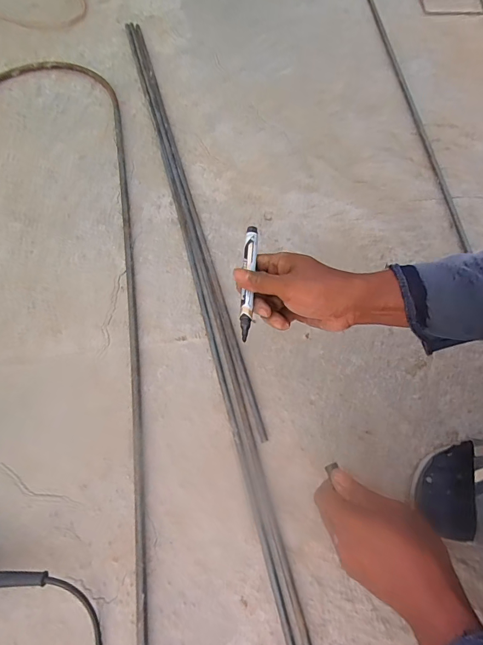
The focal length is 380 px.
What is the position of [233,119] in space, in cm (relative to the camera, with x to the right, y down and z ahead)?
(-1.5, -39.3, 73.4)

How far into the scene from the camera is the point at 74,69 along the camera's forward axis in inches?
30.47

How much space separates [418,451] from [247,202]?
465mm

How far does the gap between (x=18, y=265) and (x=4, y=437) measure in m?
0.264

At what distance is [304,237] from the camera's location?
62.7cm

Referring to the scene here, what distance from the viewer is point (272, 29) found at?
0.854 m

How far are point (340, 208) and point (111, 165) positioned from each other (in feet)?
1.355

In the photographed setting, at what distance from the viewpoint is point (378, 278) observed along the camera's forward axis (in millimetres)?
400

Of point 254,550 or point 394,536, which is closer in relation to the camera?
point 394,536

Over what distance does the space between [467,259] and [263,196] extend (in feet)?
1.212

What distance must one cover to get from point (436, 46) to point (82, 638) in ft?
3.970

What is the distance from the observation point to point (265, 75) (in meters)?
0.808

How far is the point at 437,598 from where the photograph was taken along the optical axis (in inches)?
11.93

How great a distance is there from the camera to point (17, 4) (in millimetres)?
867

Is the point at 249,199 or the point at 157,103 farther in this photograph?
the point at 157,103

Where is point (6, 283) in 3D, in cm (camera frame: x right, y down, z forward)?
(-36.3, -6.0, 58.4)

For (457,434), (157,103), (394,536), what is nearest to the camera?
(394,536)

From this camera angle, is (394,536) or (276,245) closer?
(394,536)

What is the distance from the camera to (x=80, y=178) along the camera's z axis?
2.182 ft

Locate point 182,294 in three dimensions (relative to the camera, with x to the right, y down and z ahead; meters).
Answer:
(-0.090, -0.042, 0.578)

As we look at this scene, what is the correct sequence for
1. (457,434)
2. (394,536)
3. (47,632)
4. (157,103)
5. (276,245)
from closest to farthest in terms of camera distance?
(394,536)
(47,632)
(457,434)
(276,245)
(157,103)

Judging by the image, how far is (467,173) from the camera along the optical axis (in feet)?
2.256

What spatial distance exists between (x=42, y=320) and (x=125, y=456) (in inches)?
9.33
